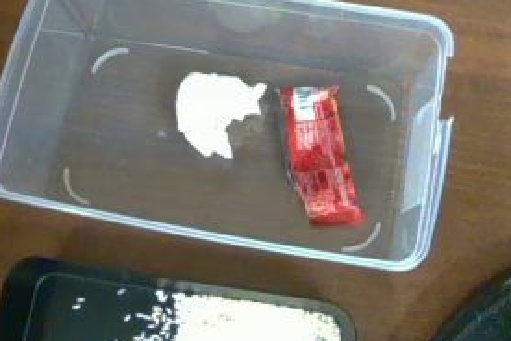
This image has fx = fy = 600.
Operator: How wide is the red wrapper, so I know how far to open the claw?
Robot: 1.9 in
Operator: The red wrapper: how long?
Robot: 4.6 in
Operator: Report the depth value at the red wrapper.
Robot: 19.6 in
